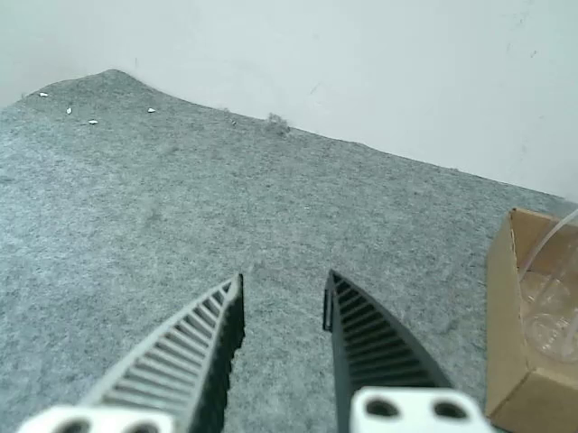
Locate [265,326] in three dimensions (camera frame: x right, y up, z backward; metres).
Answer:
(-0.014, -0.067, -0.258)

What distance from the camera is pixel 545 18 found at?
355 mm

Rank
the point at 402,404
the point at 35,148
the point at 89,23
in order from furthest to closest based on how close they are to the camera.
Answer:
the point at 89,23 > the point at 35,148 > the point at 402,404

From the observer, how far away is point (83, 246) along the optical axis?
0.956 feet

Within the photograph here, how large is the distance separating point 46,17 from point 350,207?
19.46 inches

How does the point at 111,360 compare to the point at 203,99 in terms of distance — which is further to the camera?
the point at 203,99

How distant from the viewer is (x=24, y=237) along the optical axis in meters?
0.30

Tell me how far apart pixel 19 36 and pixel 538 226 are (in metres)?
0.69

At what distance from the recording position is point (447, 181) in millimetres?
426

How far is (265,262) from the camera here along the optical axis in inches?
11.96

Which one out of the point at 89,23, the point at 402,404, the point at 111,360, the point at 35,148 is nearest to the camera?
the point at 402,404

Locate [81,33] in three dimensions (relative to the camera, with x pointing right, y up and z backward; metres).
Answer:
(-0.272, 0.246, -0.540)

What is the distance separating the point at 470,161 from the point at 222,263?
311 mm

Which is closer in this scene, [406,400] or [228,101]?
[406,400]

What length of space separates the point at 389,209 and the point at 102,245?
0.802 feet

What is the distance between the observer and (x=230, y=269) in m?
0.29

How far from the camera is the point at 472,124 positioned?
0.43 m

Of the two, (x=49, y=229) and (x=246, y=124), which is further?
(x=246, y=124)

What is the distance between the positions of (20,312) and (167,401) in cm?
21.9

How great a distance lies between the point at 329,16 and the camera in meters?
0.42

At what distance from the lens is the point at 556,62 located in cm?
37.0

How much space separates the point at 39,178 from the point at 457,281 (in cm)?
35.8

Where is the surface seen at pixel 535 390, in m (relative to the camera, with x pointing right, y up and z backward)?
(0.121, -0.083, -0.199)
